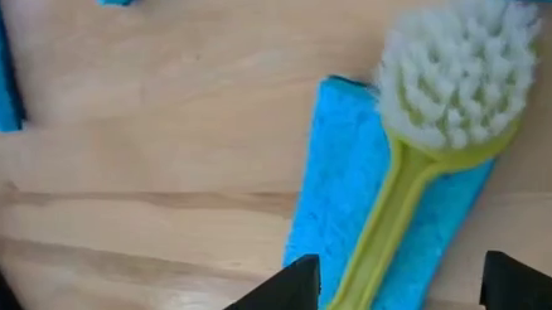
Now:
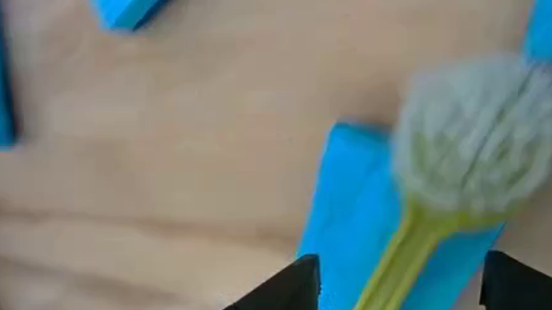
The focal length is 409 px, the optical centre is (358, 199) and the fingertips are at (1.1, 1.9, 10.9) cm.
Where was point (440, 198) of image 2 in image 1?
[425, 139]
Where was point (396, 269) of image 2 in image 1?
[388, 214]
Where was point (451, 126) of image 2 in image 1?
[430, 66]
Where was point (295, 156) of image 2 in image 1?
[288, 116]
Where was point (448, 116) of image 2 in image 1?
[425, 56]
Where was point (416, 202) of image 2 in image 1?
[402, 144]
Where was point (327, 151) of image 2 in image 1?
[317, 107]
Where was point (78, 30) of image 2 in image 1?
[74, 8]
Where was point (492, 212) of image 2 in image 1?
[475, 147]
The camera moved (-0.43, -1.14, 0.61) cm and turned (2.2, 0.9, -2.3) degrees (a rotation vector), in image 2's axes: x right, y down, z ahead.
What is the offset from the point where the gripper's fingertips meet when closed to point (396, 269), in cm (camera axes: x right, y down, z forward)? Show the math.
Same point in image 1: (388, 214)
Lens distortion: small
With the camera's turn undone = (388, 214) rotated by (-2.2, -0.9, 2.3) degrees = (381, 231)
Shift in y = 231 - 269 = -38 px
Pixels from centre = 231 - 199 = 32 px
Depth = (focal length * move down - pixels from centre * move ahead) / shift = (409 * (-1.14) - 32 * 0.61) / (-38) = (-466.26 - 19.52) / (-38) = -485.78 / (-38) = 12.8 cm
Right of the camera = (x - centre x) * depth / focal length = (396 - 358) * 12.8 / 409 = 1.2 cm
Down from the camera = (y - centre y) * depth / focal length = (269 - 199) * 12.8 / 409 = 2.2 cm
Offset = (right, down, depth) - fingertips = (1.2, 2.2, 12.8) - (1.1, 1.9, 10.9) = (0.1, 0.3, 1.9) cm
Is that point where the fingertips would close? no
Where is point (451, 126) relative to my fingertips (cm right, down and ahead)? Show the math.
Same point in image 1: (430, 66)
Lens distortion: small
With the camera's turn undone = (430, 66) rotated by (-2.2, -0.9, 2.3) degrees = (427, 86)
Shift in y = 86 - 126 = -40 px
Pixels from centre = 86 - 199 = -113 px
Depth = (focal length * move down - pixels from centre * move ahead) / shift = (409 * (-1.14) - (-113) * 0.61) / (-40) = (-466.26 - (-68.93)) / (-40) = -397.33 / (-40) = 9.9 cm
Right of the camera = (x - centre x) * depth / focal length = (451 - 358) * 9.9 / 409 = 2.3 cm
Down from the camera = (y - centre y) * depth / focal length = (126 - 199) * 9.9 / 409 = -1.8 cm
Offset = (right, down, depth) - fingertips = (2.3, -1.8, 9.9) - (1.1, 1.9, 10.9) = (1.2, -3.7, -1.0) cm
Is that point where the fingertips would close? no
